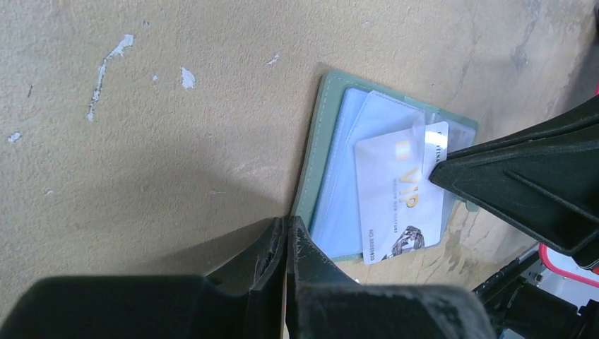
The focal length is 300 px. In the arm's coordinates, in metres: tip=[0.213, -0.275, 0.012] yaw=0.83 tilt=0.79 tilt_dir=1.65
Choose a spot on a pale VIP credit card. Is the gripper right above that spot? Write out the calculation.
Pale VIP credit card: at (400, 198)
Going straight down, the gripper lands at: (281, 219)
Gap right in the image ≈ 0.073 m
Gap up in the image ≈ 0.000 m
Image right, in the arm's axes = (cos(yaw), sin(yaw)) = (cos(0.83), sin(0.83)) = (0.675, 0.738)
Image up, in the arm's axes = (-sin(yaw), cos(yaw)) = (-0.738, 0.675)
Move = gap right × image right + gap up × image up = 0.073 × (0.675, 0.738) + 0.000 × (-0.738, 0.675) = (0.049, 0.054) m
Goal = tip + move = (0.213, -0.275) + (0.049, 0.054) = (0.262, -0.221) m
Distance to move = √(0.049² + 0.054²) = 0.073 m
Lined up (within 0.02 m)? 0.073 ≥ 0.02, so no
